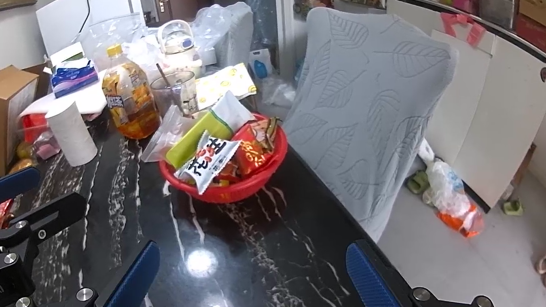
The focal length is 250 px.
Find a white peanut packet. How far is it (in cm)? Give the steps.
Pixel: (210, 160)
Endpoints: (196, 150), (222, 170)
Apparent span = √((222 − 196)² + (170 − 150)²) = 33 px
Real span ≈ 3.7 cm
Distance from the camera = focal length × real span / apparent span = 250 × 3.7 / 33 = 28.0 cm
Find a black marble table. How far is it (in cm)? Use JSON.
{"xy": [258, 259], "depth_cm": 27.2}
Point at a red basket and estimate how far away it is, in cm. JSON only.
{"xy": [232, 194], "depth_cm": 29.6}
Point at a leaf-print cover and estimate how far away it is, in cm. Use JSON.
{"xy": [372, 109], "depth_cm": 50.0}
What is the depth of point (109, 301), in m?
0.066
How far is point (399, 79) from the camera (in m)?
0.431
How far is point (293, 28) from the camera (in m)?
1.821
